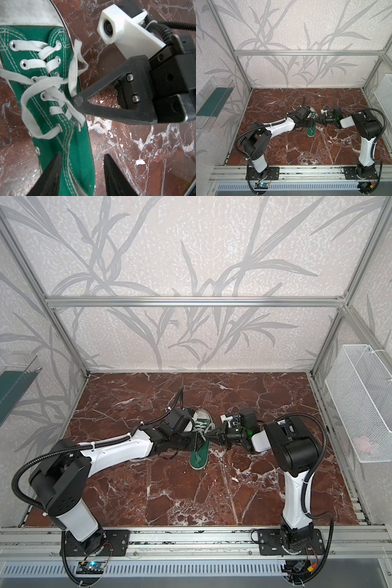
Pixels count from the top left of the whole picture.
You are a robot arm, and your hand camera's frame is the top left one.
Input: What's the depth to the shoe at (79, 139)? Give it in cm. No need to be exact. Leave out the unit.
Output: 13
